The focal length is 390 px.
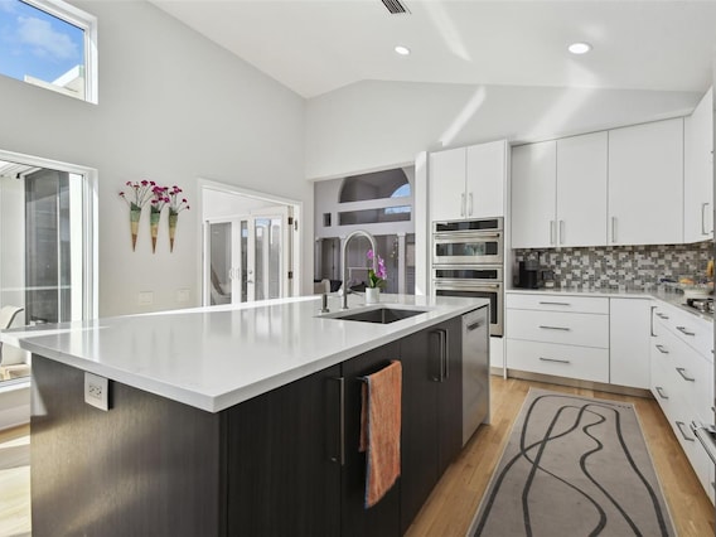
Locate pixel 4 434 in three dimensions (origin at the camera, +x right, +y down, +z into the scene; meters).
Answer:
(-2.40, 1.13, 2.65)

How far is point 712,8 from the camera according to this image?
2.07 meters

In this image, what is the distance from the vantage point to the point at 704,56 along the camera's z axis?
8.31 ft

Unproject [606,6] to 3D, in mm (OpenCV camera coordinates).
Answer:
(1462, -1536, 2261)

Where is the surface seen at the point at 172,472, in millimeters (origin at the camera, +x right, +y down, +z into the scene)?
(-424, 464, 888)

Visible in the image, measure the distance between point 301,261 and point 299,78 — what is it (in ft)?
7.62

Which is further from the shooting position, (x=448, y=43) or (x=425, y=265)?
(x=425, y=265)

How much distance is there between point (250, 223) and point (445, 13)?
401cm

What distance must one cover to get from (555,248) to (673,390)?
1873 millimetres

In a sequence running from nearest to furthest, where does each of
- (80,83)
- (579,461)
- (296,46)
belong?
(579,461)
(80,83)
(296,46)

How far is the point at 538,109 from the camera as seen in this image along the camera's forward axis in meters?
3.66

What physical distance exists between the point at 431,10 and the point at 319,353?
2794 mm

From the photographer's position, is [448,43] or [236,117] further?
[236,117]

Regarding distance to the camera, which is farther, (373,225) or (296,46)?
(373,225)

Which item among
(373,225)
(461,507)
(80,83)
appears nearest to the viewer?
(461,507)

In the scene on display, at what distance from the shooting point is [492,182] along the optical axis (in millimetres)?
3765

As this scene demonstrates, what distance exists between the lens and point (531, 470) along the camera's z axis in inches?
80.7

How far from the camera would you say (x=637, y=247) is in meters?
3.57

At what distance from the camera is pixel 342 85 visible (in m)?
5.02

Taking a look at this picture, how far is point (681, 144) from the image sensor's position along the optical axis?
3107mm

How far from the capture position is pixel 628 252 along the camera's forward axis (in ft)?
11.9

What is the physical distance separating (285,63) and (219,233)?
305cm

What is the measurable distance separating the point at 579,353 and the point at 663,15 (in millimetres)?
2474
